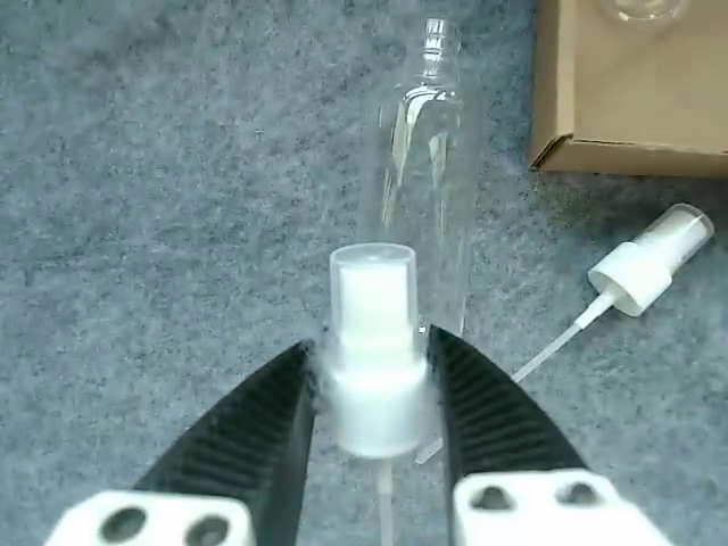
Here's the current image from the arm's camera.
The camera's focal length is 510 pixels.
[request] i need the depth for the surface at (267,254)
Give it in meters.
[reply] 0.214 meters.
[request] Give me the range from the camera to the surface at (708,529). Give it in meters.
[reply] 0.192 meters.
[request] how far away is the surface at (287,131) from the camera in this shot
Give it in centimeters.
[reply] 21.4 centimeters.
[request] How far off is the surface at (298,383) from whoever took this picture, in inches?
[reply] 4.5 inches.
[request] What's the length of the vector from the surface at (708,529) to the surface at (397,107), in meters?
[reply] 0.201 meters.
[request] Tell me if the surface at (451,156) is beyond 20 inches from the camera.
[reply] No.
